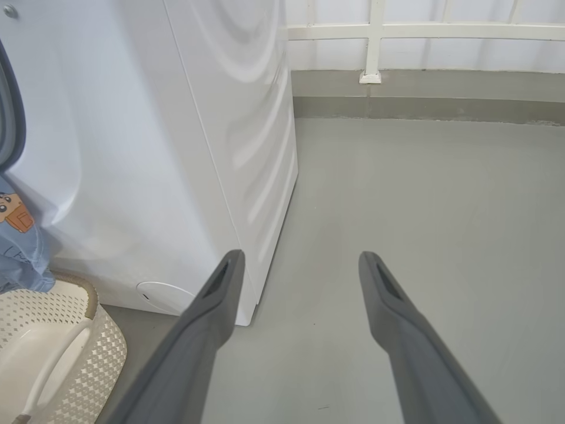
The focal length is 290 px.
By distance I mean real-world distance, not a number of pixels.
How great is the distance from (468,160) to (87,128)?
72.1cm

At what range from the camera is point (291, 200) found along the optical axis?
628 millimetres

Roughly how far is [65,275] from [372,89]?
2.689 feet

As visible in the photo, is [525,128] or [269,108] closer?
[269,108]

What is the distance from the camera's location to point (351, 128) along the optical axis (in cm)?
80.7

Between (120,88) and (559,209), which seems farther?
(559,209)

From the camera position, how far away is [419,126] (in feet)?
2.514

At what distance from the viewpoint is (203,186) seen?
26.4 cm

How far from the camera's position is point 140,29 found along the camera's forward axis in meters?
0.174

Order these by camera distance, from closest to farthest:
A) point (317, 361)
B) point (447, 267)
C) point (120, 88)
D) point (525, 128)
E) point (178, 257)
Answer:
point (120, 88)
point (178, 257)
point (317, 361)
point (447, 267)
point (525, 128)

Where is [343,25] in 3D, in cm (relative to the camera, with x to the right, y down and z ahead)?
(16.0, -49.0, 74.4)

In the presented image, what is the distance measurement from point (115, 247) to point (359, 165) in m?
0.533

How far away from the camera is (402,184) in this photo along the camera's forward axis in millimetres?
619

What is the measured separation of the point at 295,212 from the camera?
0.599 metres

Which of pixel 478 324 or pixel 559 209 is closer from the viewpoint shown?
pixel 478 324

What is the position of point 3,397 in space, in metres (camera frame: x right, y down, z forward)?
(-0.425, 0.282, 0.422)

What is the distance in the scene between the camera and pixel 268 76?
0.395 meters

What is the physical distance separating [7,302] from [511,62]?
131.8 centimetres

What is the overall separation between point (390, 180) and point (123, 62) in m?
0.568

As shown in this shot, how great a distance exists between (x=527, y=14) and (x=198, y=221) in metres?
0.975

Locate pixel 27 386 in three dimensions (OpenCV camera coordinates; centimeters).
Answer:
(-39.0, 26.7, 43.1)

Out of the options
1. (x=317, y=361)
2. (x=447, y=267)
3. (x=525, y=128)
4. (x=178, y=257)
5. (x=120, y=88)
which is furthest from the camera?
(x=525, y=128)

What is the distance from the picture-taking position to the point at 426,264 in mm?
475
